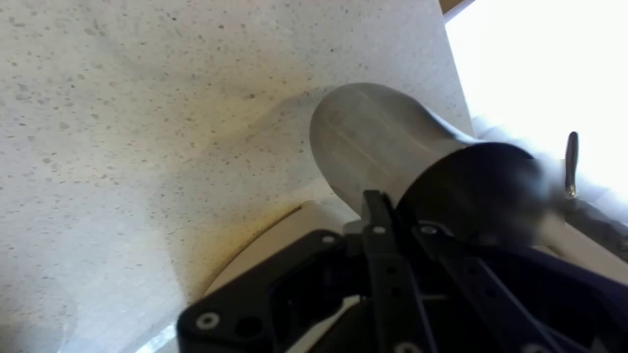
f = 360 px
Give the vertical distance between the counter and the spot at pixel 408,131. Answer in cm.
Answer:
14.1
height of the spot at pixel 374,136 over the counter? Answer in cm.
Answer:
12.9
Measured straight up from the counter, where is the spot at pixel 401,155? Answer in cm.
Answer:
15.3
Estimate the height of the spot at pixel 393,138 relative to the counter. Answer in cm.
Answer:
14.1
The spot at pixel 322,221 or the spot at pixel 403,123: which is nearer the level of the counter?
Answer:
spot at pixel 322,221
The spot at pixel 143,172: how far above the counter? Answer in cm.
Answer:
0.0
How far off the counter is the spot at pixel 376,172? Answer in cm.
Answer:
14.8
